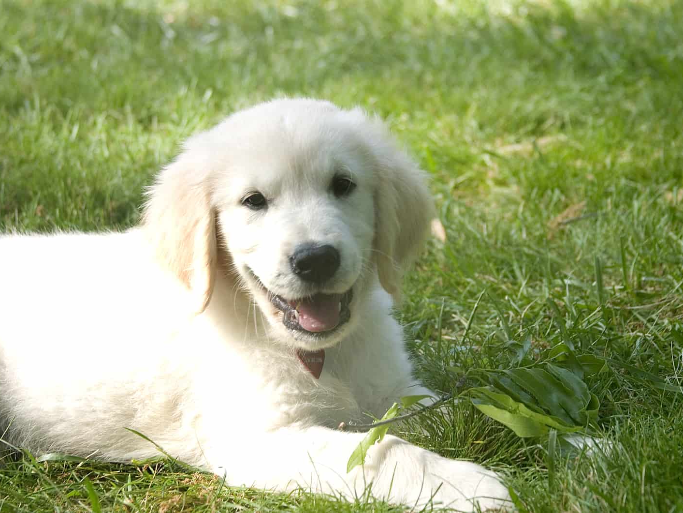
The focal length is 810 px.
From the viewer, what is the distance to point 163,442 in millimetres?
2977

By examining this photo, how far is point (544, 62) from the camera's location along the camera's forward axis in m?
6.50

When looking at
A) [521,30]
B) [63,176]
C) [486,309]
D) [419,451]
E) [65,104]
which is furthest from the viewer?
[521,30]

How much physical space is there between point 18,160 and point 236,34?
3458 millimetres

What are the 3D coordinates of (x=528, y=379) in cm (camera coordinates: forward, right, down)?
(281, 65, 42)

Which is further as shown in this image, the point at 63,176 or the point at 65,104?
the point at 65,104

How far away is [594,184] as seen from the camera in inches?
180

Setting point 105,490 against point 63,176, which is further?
point 63,176

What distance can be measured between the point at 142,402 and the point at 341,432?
80 centimetres

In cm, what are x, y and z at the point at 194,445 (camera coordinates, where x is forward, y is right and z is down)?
(294, -53, 68)

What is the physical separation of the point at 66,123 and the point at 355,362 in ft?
10.3

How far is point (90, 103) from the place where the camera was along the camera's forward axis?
563 centimetres

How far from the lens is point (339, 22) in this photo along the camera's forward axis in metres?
7.99

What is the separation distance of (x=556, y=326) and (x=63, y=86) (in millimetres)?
4032

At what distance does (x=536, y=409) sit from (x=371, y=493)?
2.26ft

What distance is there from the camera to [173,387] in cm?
297

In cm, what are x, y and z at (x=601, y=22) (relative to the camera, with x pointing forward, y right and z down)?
(725, 232, -209)

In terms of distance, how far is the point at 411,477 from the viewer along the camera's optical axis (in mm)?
2451

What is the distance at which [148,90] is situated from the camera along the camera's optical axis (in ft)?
19.1

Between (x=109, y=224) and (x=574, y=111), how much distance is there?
315cm

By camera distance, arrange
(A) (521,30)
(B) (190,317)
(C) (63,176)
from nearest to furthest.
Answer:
1. (B) (190,317)
2. (C) (63,176)
3. (A) (521,30)

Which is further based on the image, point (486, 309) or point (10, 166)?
point (10, 166)

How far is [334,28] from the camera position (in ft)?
25.7
